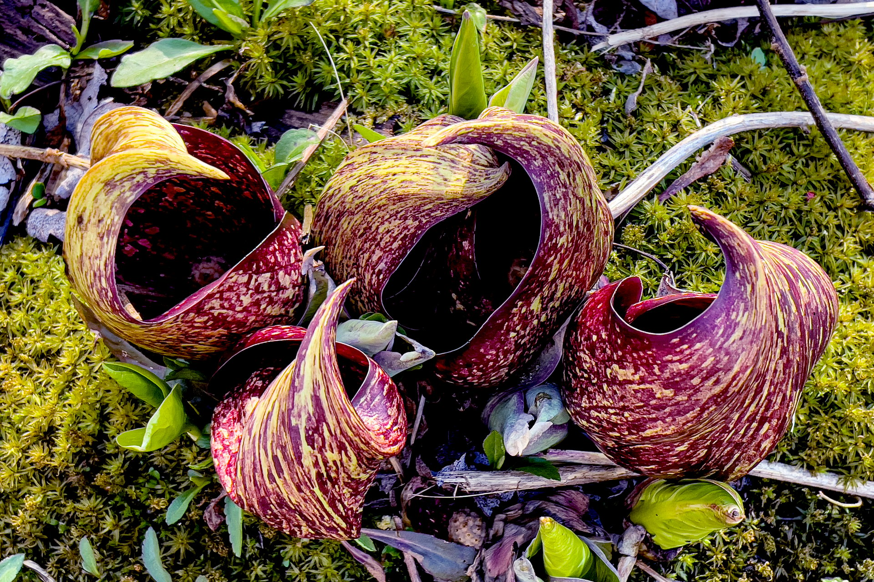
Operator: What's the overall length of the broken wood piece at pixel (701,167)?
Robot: 33 millimetres
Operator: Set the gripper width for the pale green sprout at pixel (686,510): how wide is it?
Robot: 17 millimetres
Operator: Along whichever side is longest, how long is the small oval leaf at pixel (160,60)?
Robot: 39 millimetres
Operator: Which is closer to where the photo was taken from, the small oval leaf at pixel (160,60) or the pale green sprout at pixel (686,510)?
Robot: the pale green sprout
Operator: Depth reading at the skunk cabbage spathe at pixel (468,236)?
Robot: 236 millimetres
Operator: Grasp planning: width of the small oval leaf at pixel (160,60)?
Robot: 11 millimetres
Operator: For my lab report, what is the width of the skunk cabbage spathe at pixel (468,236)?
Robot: 77 millimetres
